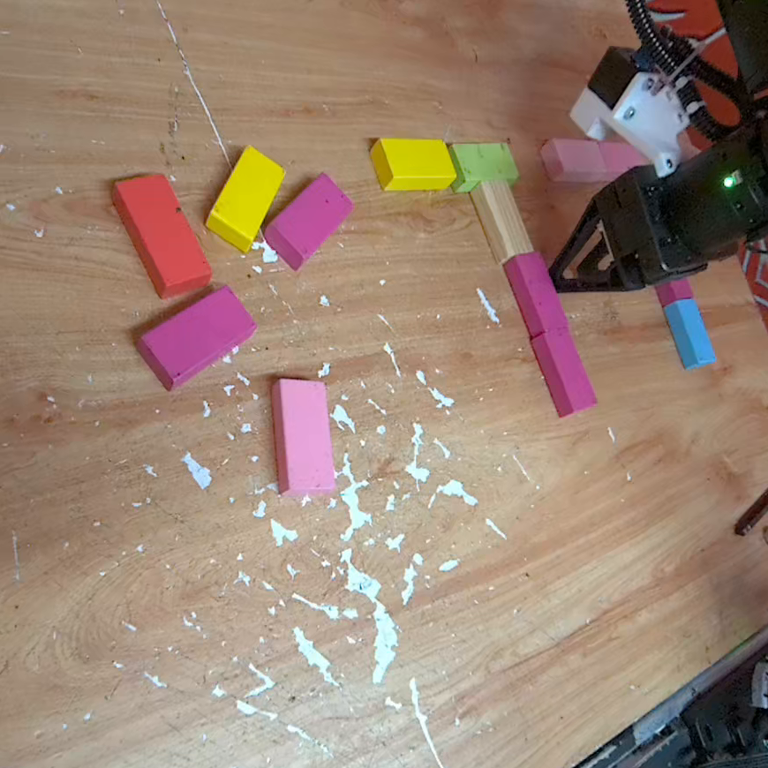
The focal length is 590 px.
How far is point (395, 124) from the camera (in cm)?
44.2
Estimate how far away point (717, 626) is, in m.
0.465
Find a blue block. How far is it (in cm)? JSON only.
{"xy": [682, 312], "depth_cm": 52.5}
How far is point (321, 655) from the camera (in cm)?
31.9
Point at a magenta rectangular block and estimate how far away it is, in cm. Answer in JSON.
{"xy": [212, 327], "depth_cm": 32.1}
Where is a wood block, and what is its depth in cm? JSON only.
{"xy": [252, 184], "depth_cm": 35.5}
